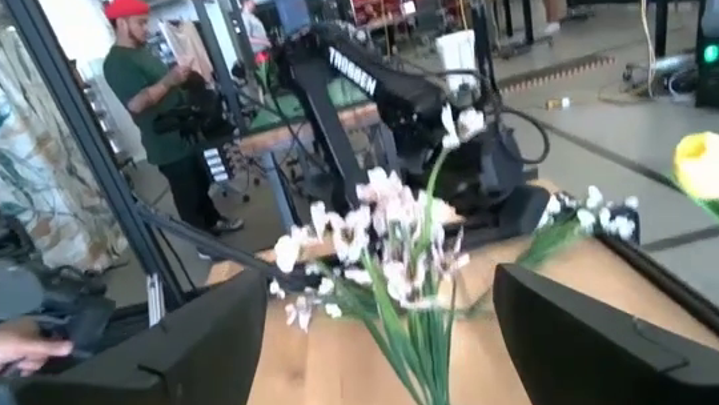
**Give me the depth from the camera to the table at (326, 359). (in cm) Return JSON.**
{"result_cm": 61.3}

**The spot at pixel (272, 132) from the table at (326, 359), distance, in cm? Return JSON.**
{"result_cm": 179.6}

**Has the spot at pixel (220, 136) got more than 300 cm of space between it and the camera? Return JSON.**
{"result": false}

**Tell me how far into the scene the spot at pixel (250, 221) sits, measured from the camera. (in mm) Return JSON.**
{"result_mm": 3203}

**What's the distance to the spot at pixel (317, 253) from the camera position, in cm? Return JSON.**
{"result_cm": 85.0}

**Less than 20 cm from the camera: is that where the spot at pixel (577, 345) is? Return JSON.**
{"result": true}

